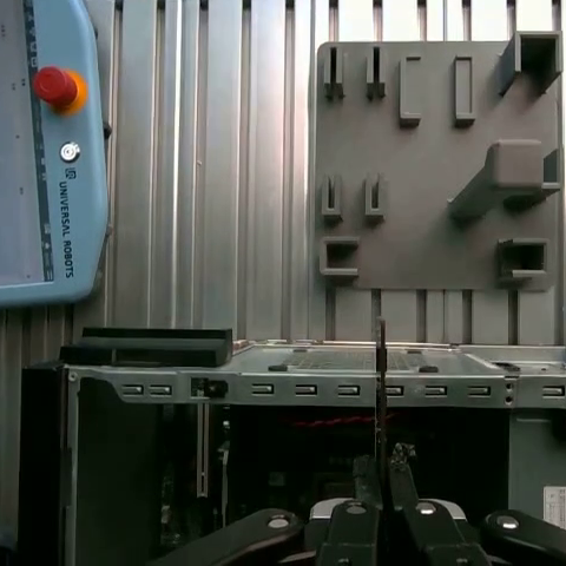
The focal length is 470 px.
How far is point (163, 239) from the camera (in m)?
0.416
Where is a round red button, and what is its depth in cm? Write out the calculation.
Position in the image: (54, 87)
Edge pixels: (47, 103), (63, 71)
Apparent span = √((63 - 47)² + (103 - 71)²) = 36 px
True span ≈ 2.8 cm
Depth = focal length · true span / apparent span = 470 · 2.8 / 36 = 36.6 cm
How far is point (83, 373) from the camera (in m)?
0.248
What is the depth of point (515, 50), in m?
0.365
